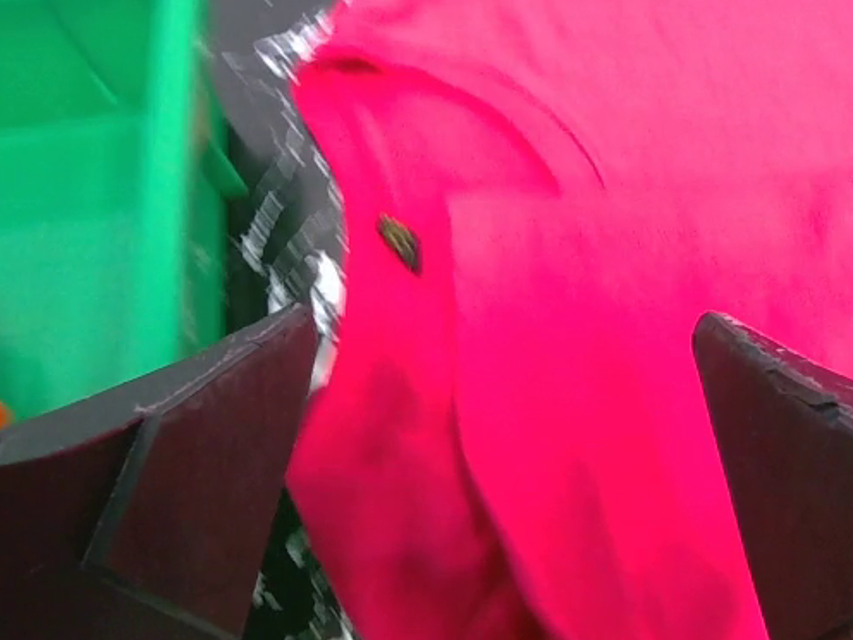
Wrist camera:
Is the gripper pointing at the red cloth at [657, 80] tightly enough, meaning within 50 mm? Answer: no
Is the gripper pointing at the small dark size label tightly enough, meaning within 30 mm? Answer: no
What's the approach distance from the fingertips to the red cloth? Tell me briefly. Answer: About 141 mm.
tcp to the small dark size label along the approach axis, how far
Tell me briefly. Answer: About 67 mm.
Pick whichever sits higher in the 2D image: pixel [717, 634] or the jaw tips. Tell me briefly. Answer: In the 2D image, the jaw tips appear higher than pixel [717, 634].
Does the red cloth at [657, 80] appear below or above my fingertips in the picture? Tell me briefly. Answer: The red cloth at [657, 80] appears above the fingertips in the picture.
